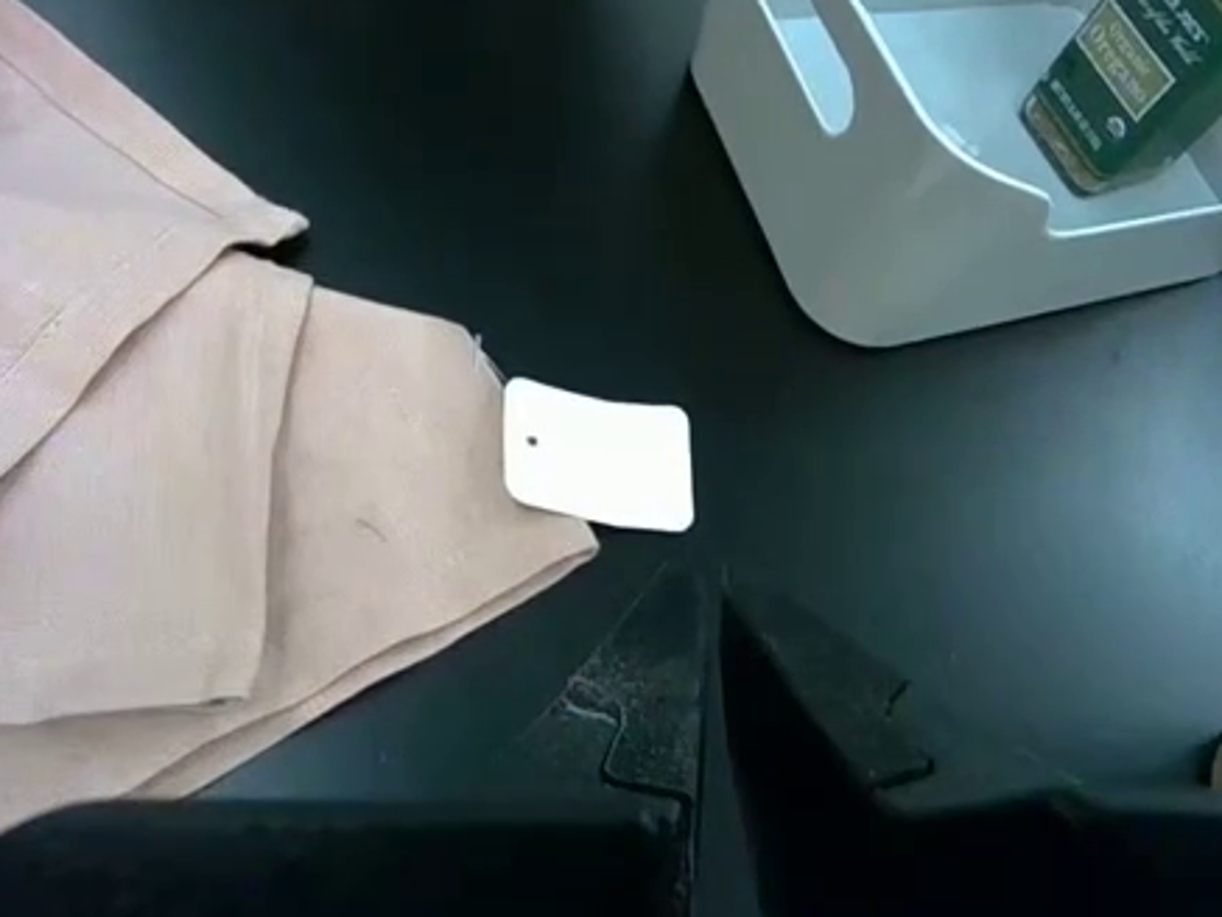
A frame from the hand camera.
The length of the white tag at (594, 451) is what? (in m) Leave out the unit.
0.048
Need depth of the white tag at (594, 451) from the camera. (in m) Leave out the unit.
0.226
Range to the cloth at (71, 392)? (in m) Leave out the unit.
0.191
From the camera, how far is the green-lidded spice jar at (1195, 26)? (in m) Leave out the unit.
0.250
